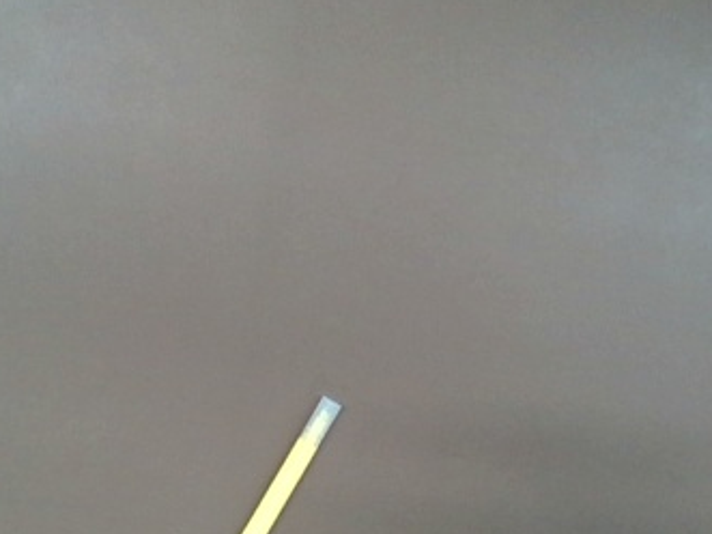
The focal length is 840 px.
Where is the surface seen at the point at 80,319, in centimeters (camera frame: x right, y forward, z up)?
(-19.8, 58.1, -3.8)

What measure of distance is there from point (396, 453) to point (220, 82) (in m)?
0.296

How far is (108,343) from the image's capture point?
0.585 m

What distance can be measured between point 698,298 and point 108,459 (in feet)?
1.465

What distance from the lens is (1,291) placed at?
573 millimetres

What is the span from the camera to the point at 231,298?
592mm

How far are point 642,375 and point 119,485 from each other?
39.3 cm

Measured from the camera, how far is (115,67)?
0.570 meters

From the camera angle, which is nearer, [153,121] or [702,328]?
[153,121]

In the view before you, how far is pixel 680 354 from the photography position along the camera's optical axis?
2.078ft

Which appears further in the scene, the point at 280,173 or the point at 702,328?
the point at 702,328

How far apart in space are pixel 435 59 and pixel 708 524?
15.82 inches

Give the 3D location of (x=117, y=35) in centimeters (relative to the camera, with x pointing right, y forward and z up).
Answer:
(-16.6, 56.9, 16.1)

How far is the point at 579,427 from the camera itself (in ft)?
2.065

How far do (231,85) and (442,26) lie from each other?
153mm

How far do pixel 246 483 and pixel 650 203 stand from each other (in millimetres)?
356

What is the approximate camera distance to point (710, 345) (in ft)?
2.085

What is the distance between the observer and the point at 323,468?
0.610m

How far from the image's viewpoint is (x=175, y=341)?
590 millimetres

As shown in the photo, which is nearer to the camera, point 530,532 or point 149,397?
point 149,397

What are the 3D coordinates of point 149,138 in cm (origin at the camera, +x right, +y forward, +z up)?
(-14.6, 57.7, 9.0)
